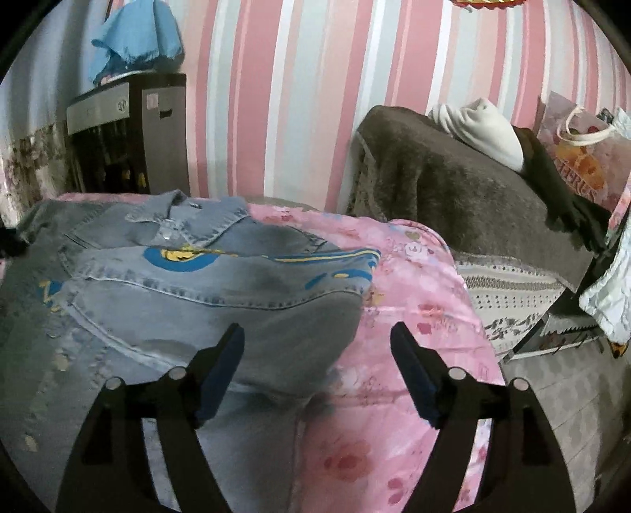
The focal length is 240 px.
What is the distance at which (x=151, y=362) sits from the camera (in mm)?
157

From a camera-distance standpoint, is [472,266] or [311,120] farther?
[311,120]

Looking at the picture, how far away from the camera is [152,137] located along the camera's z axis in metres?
0.545

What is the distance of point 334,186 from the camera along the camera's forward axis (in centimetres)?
86.7

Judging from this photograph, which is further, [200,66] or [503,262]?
[200,66]

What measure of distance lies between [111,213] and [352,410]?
17.97 inches

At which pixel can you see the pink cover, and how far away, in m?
(414, 284), 0.288 m

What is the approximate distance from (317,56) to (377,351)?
819 mm

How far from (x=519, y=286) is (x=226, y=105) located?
107.0 cm

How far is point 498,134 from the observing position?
39.5 centimetres

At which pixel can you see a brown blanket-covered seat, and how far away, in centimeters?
[454,190], 34.8 centimeters

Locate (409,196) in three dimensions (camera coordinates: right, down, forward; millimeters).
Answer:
(164, -111, 396)

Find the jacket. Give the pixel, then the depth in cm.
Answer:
[178, 300], 20.6 cm

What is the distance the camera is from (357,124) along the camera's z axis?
71.5 centimetres

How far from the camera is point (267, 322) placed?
0.199 m

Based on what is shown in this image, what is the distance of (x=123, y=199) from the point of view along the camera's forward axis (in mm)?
392

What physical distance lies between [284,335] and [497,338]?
2.618 ft

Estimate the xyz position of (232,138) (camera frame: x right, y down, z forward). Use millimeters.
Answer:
(-301, -437, 764)

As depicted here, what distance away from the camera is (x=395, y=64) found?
0.567 m

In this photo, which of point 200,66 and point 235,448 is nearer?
point 235,448
